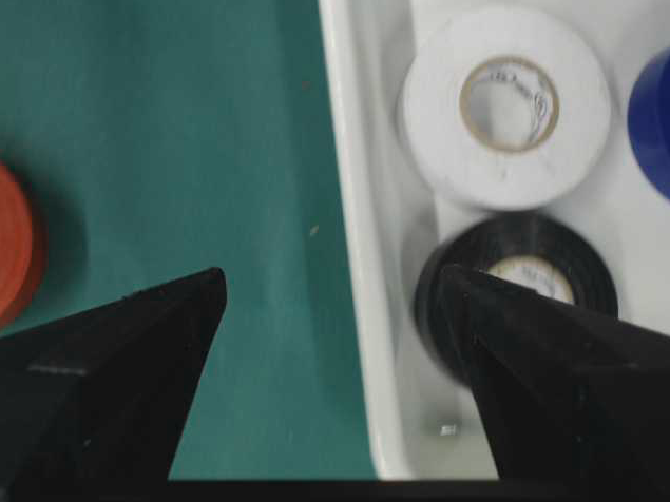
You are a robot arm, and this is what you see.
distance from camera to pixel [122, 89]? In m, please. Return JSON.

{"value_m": 0.255}

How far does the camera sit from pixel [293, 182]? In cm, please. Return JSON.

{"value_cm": 25.8}

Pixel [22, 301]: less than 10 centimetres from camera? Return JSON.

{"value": false}

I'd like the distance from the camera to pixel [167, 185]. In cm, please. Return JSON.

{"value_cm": 25.3}

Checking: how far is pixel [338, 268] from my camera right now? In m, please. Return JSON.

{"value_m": 0.257}

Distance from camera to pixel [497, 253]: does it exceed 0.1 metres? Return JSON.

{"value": true}

